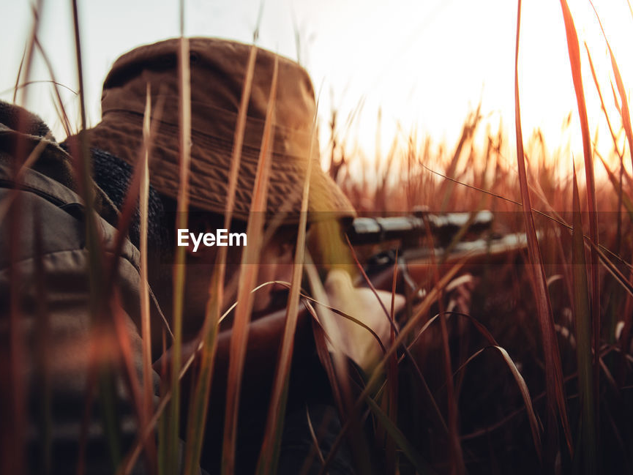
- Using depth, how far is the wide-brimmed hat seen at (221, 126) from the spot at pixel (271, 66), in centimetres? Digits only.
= 8.9
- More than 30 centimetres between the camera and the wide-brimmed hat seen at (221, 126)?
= Yes.
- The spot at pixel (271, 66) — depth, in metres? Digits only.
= 0.573
